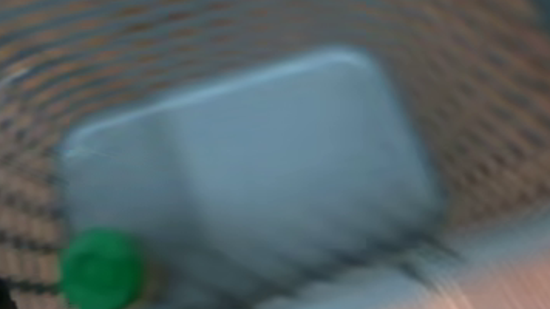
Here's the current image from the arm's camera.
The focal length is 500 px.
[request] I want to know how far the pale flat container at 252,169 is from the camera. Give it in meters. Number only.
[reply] 0.507
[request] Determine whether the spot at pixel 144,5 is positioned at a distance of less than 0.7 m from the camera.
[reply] Yes
